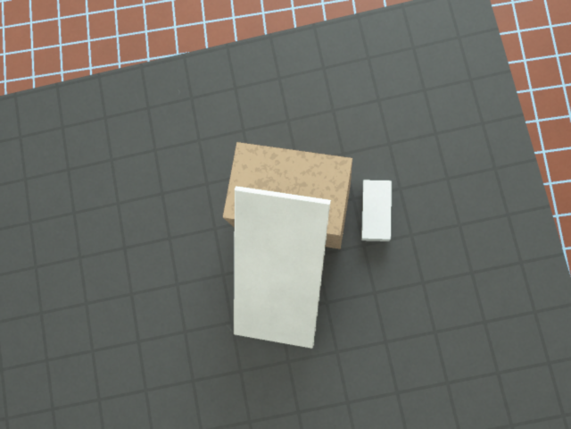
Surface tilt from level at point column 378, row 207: 0°
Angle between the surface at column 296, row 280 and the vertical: 45°
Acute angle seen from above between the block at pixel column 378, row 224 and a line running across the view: 87°
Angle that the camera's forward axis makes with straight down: 11°
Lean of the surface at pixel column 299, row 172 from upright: 90°
